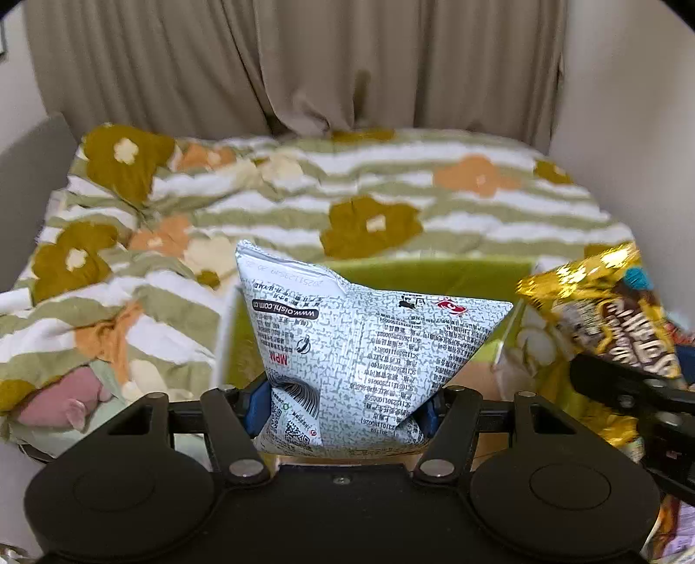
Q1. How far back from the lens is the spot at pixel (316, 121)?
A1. approximately 103.2 cm

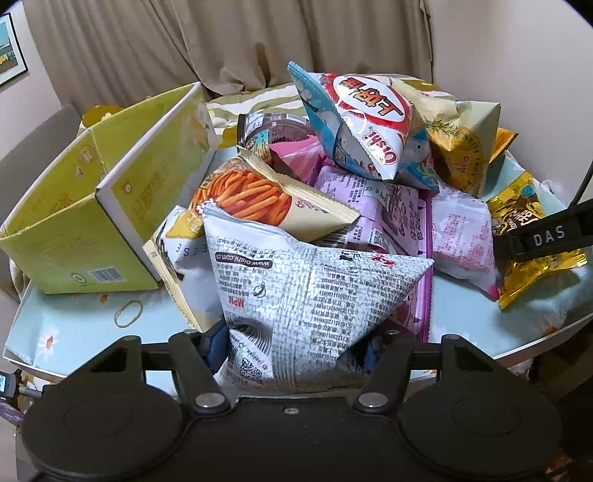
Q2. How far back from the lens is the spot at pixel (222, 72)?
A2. approximately 113.2 cm

